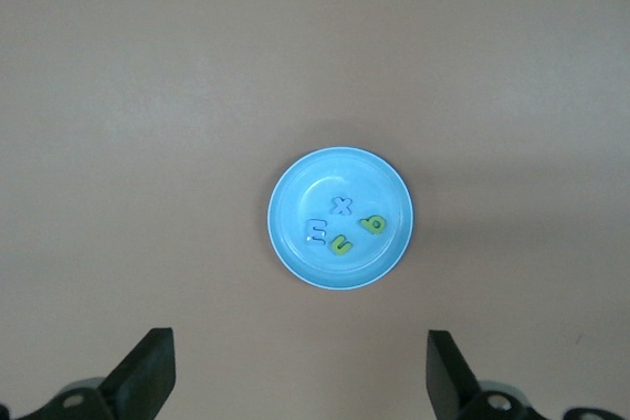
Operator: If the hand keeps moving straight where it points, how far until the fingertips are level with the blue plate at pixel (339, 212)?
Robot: ~44.6 cm
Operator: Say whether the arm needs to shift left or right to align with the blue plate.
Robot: right
